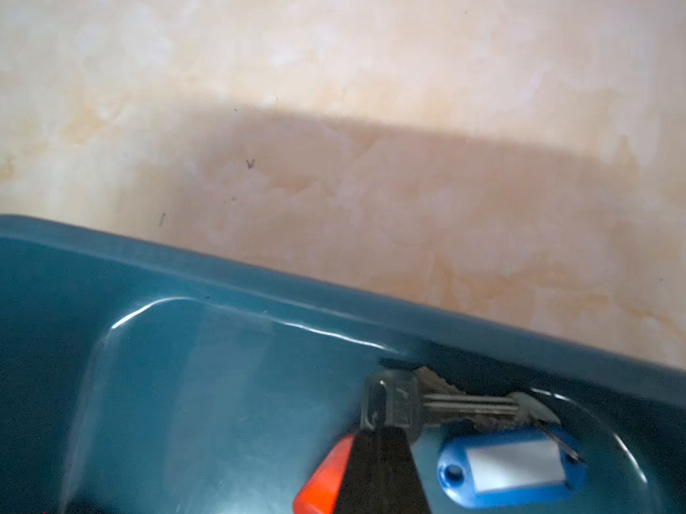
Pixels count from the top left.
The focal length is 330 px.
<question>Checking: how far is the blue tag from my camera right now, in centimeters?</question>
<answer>11cm.</answer>
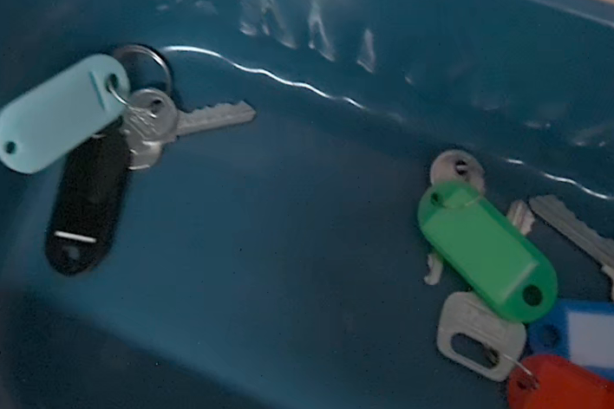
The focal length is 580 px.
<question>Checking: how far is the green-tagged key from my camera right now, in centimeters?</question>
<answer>18cm.</answer>
